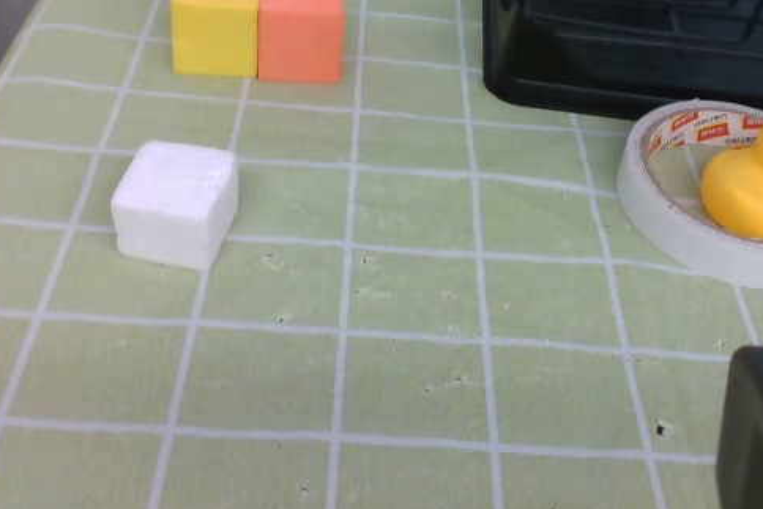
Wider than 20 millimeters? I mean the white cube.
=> yes
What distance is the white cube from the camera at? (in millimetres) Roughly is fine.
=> I'd estimate 334 millimeters.
